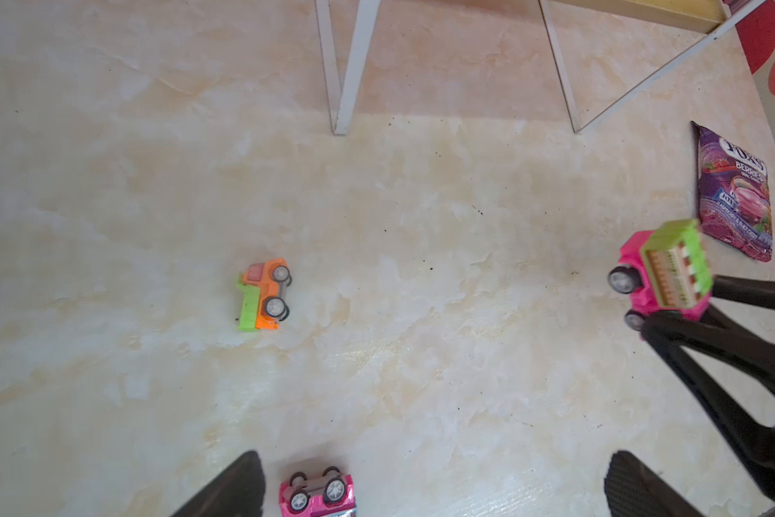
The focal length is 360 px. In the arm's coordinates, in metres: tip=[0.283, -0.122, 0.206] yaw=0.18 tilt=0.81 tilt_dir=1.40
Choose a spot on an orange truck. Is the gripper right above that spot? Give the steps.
Orange truck: pixel (266, 278)
Where the gripper would land: (347, 407)
Gap right in the image ~ -0.063 m
Gap up in the image ~ 0.084 m
Image right, in the arm's axes = (cos(yaw), sin(yaw)) = (cos(0.18), sin(0.18)) = (0.984, 0.179)
Image up, in the arm's axes = (-sin(yaw), cos(yaw)) = (-0.179, 0.984)
Move = gap right * image right + gap up * image up = -0.063 * (0.984, 0.179) + 0.084 * (-0.179, 0.984) = (-0.077, 0.071) m
New position = tip + move = (0.283, -0.122) + (-0.077, 0.071) = (0.206, -0.051) m
Length of the move = sqrt((-0.077)**2 + 0.071**2) = 0.105 m
Lined up (within 0.02 m)? 0.105 >= 0.02, so no
